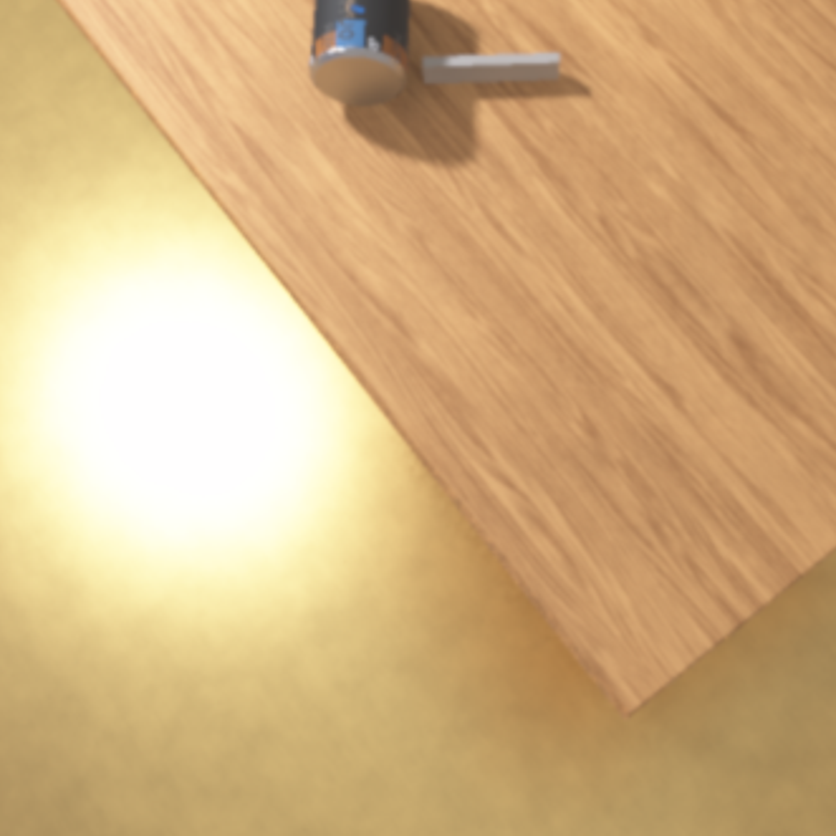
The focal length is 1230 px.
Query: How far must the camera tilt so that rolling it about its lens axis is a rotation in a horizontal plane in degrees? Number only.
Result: 19
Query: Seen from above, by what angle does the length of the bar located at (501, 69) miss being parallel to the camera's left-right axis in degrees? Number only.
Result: 0
